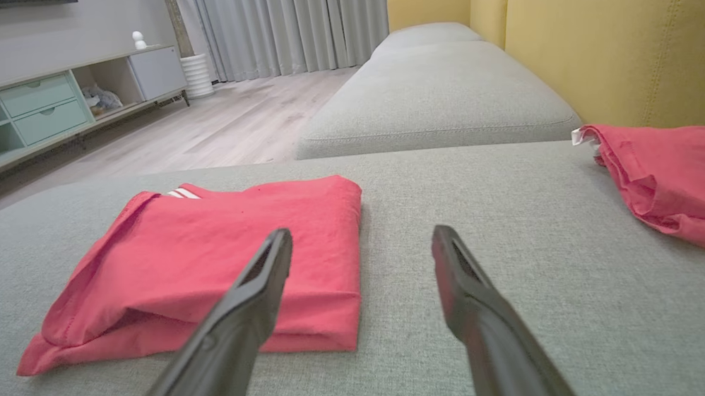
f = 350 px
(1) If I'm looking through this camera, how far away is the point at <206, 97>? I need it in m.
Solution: 3.216 metres
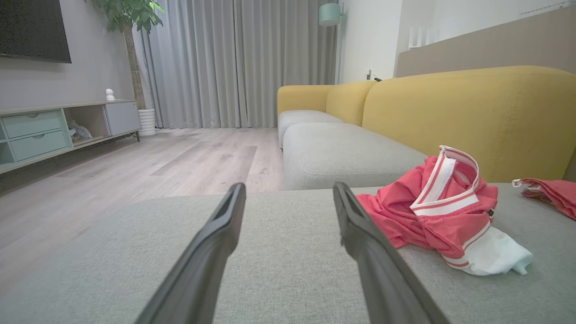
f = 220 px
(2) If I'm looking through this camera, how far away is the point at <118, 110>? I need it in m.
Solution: 2.256 metres
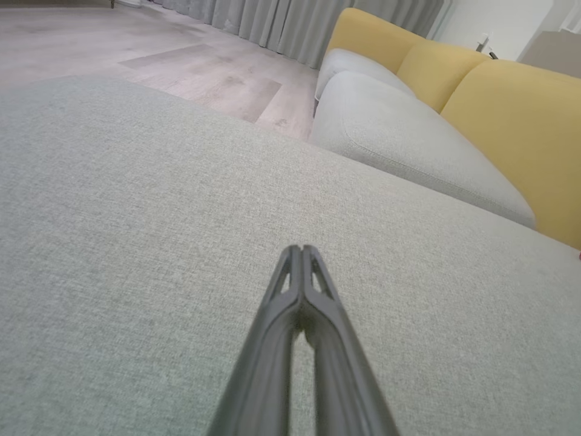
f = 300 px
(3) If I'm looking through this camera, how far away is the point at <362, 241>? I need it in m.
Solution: 0.249 metres
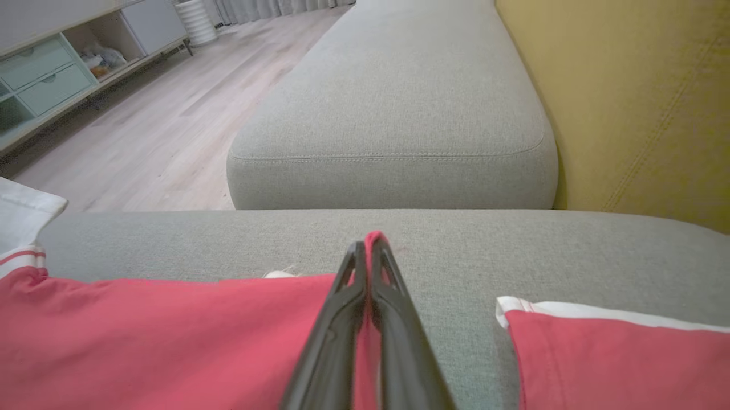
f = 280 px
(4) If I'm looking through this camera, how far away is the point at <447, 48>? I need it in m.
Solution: 0.580 metres
